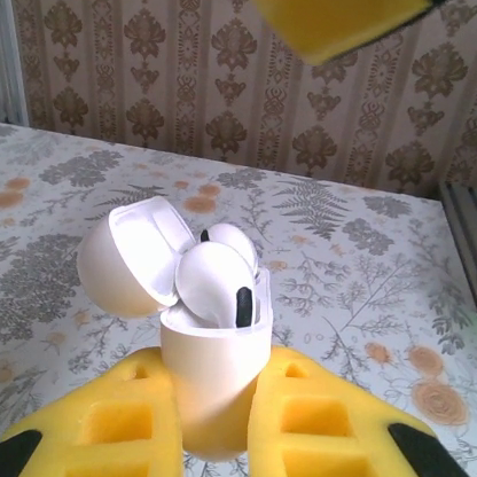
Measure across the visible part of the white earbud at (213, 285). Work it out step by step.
True size ≈ 1.5 cm
Endpoints: (176, 285), (253, 285)
Apparent size = 253 - 176 = 77 px
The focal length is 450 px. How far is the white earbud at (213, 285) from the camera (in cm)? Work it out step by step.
Distance = focal length · true size / apparent size = 450 · 1.5 / 77 = 8.8 cm
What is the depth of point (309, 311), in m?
0.41
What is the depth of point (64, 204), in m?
0.55
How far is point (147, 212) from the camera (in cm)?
9.2
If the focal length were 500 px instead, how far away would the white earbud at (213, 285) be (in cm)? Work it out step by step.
Distance = focal length · true size / apparent size = 500 · 1.5 / 77 = 9.7 cm
